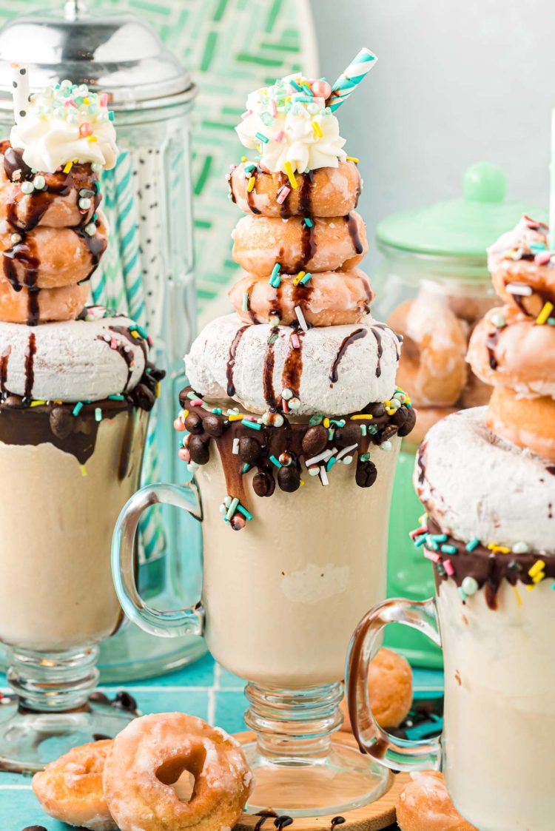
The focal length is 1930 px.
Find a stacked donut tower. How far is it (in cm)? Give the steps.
Pixel: (295, 309)
Edges: (285, 488), (308, 80)
Apparent size = √((308 - 285)² + (488 - 80)²) = 409 px
True size ≈ 14.5 cm
Distance from the camera = focal length · true size / apparent size = 1930 · 14.5 / 409 = 68.4 cm
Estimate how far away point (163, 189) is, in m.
0.864
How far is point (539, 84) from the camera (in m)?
1.024
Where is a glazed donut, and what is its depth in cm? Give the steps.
Pixel: (309, 297)
Edges: (229, 298), (372, 297)
Apparent size = √((372 - 229)² + (298 - 297)²) = 143 px
True size ≈ 5.1 cm
Distance from the camera = focal length · true size / apparent size = 1930 · 5.1 / 143 = 68.8 cm
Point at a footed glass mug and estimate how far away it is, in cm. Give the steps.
Pixel: (282, 619)
Edges: (231, 456), (318, 812)
Apparent size = √((318 - 231)² + (812 - 456)²) = 366 px
True size ≈ 13.4 cm
Distance from the camera = focal length · true size / apparent size = 1930 · 13.4 / 366 = 70.7 cm
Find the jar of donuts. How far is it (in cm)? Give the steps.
Pixel: (434, 345)
Edges: (397, 648), (472, 166)
Apparent size = √((472 - 397)² + (648 - 166)²) = 488 px
True size ≈ 21.5 cm
Distance from the camera = focal length · true size / apparent size = 1930 · 21.5 / 488 = 85.0 cm
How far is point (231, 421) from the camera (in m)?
0.681
